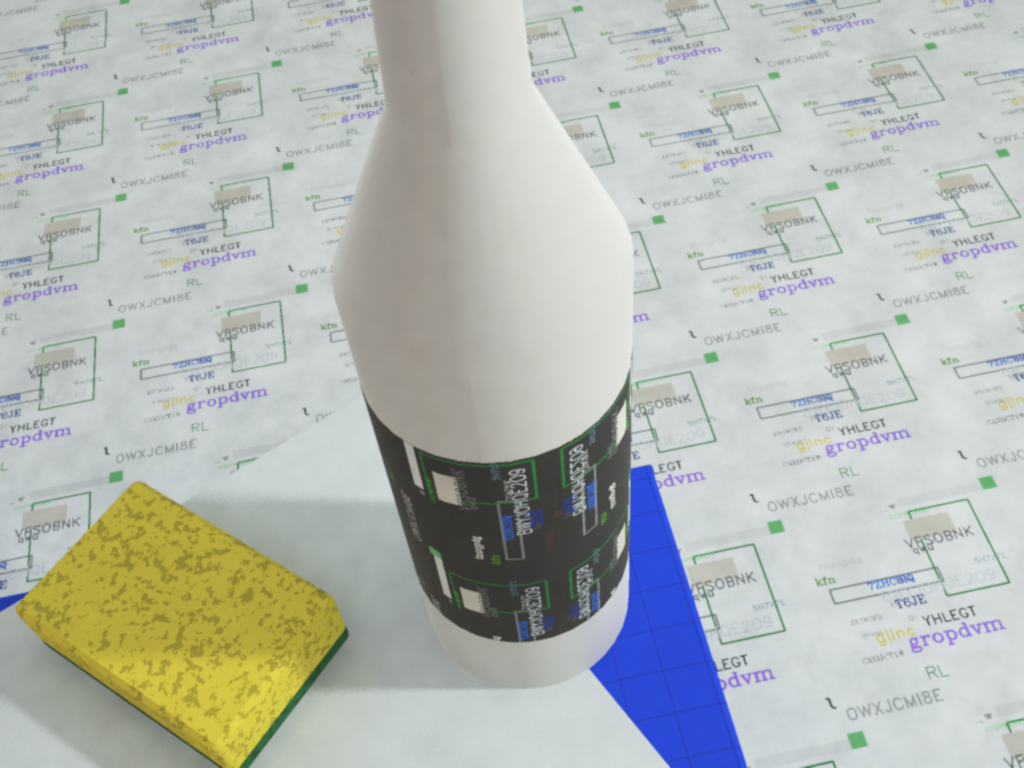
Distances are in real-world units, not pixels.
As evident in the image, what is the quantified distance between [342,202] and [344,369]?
0.277 m

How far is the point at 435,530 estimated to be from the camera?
0.337 meters

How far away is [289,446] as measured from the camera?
0.488 m

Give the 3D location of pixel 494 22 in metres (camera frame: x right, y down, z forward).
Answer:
(-0.003, -0.069, 0.222)

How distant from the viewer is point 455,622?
389mm

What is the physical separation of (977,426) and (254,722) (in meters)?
1.025

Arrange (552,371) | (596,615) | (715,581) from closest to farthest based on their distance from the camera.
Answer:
(552,371)
(596,615)
(715,581)

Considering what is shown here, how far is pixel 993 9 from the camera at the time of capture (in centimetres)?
165.0

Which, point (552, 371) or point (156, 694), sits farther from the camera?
point (156, 694)

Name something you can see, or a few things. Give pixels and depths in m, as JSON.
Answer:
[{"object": "sponge", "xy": [186, 624], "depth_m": 0.409}]

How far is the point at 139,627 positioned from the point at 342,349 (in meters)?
0.965

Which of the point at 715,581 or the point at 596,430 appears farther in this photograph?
the point at 715,581

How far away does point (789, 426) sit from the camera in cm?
125.3

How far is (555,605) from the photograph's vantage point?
1.206ft

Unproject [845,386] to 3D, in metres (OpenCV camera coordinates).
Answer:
(0.368, 0.003, 1.279)

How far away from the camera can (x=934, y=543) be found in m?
1.157

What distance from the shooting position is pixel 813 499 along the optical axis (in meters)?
1.197

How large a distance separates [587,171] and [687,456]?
0.991m
